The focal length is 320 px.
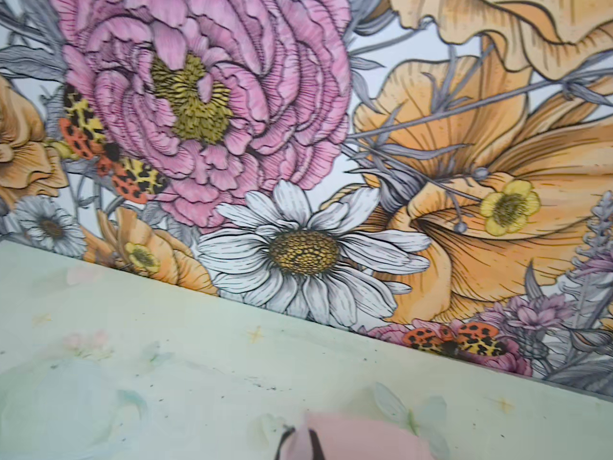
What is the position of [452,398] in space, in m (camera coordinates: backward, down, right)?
(-0.447, 0.227, 0.210)

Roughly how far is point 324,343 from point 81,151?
436 mm

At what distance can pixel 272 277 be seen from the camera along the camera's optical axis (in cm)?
50.4

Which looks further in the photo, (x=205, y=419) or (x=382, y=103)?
(x=205, y=419)

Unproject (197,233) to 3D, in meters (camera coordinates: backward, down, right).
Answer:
(-0.487, 0.007, -0.166)

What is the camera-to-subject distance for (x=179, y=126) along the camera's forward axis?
1.318ft

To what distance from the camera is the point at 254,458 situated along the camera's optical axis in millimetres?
360

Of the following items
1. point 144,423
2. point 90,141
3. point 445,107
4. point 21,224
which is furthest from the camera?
point 21,224

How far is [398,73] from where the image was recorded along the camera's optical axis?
32.8cm

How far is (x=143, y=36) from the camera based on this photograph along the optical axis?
357 mm

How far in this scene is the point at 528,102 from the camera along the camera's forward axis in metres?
0.319

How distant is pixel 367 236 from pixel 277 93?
0.642 feet

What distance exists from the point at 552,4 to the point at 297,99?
0.732 ft

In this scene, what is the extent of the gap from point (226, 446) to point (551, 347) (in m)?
0.478

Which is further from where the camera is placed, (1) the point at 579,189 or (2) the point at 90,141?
(2) the point at 90,141

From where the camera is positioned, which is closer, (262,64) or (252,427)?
(262,64)

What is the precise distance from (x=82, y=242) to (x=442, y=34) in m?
0.597

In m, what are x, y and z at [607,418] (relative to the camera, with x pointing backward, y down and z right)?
(-0.451, 0.254, 0.435)

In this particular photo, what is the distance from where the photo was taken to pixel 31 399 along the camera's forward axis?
38.3 centimetres

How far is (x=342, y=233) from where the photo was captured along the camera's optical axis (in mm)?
434

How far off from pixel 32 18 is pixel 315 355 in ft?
1.696

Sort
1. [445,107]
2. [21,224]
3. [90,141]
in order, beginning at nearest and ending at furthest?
1. [445,107]
2. [90,141]
3. [21,224]

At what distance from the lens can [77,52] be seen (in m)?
0.380
